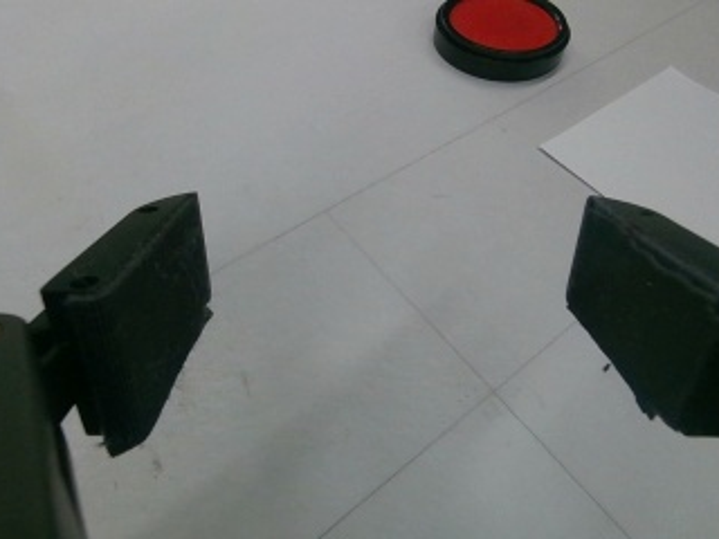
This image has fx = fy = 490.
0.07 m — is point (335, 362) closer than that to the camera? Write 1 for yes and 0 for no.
0
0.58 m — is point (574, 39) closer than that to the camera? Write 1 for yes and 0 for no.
1
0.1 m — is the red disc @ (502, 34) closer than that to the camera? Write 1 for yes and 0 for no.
0
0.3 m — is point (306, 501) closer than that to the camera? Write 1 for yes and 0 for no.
1
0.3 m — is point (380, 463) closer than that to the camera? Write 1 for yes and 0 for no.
1
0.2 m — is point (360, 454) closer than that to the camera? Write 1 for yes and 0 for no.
1
